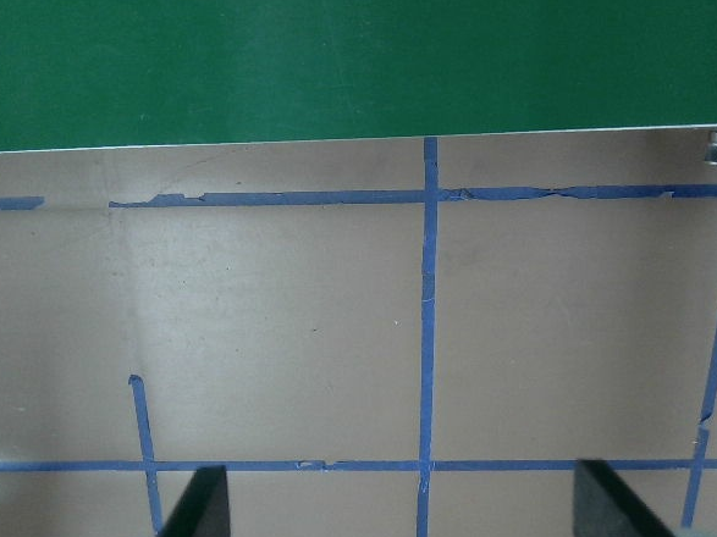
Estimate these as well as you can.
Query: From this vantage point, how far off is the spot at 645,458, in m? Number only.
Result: 0.489
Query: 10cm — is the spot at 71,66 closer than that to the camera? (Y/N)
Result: N
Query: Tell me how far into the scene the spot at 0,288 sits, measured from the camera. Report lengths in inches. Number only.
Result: 18.2
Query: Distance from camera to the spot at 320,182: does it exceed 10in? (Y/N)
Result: Y
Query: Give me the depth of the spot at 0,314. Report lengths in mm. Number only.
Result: 469
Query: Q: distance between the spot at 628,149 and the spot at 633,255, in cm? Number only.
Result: 8.3
